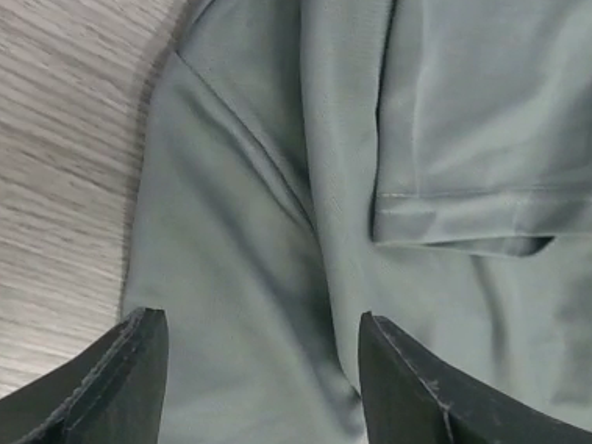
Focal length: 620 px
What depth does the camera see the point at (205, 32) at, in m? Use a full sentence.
The camera sees the point at (205, 32) at a depth of 0.20 m.
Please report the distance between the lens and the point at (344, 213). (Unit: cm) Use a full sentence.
The camera sees the point at (344, 213) at a depth of 21 cm.
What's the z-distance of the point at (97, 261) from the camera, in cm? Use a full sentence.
The z-distance from the camera to the point at (97, 261) is 20 cm.
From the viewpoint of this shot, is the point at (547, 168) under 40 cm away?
Yes.
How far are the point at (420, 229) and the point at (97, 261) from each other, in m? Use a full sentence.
Measured in 3D, the distance from the point at (420, 229) to the point at (97, 261) is 0.12 m.
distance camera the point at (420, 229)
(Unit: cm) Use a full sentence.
Along the camera's viewing axis, the point at (420, 229) is 23 cm out.
